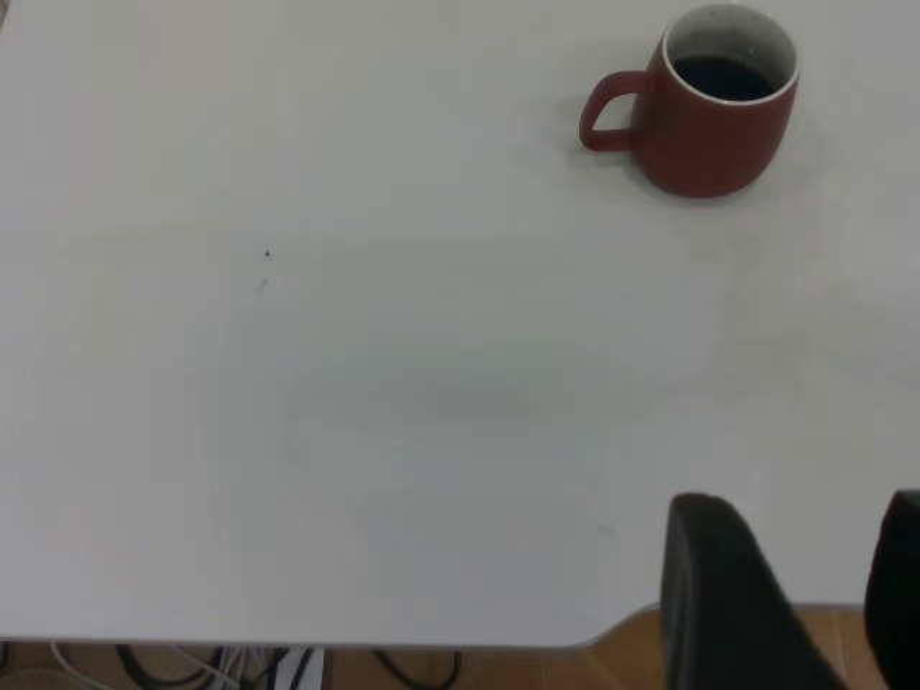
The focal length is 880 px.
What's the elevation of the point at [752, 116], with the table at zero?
73 millimetres.
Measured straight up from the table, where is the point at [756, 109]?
78 millimetres.
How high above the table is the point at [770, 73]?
57 millimetres.
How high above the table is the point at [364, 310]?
0 millimetres.
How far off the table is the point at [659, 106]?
59 millimetres.
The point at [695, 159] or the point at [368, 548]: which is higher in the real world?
The point at [695, 159].
